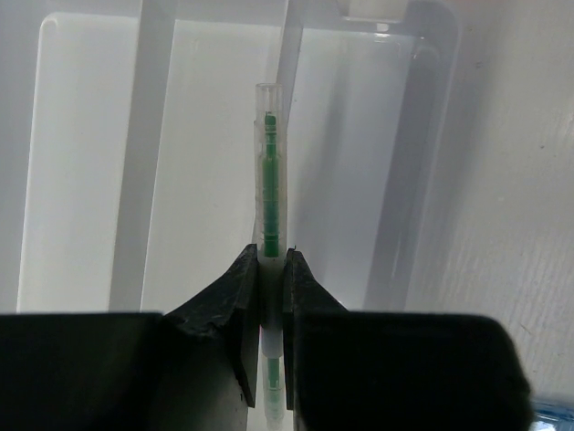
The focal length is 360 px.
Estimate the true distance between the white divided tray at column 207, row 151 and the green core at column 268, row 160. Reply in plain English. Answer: Looks like 5.1 inches.
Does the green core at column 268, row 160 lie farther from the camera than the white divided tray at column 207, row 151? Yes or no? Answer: no
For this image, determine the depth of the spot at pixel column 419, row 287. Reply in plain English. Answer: Approximately 7.7 inches.
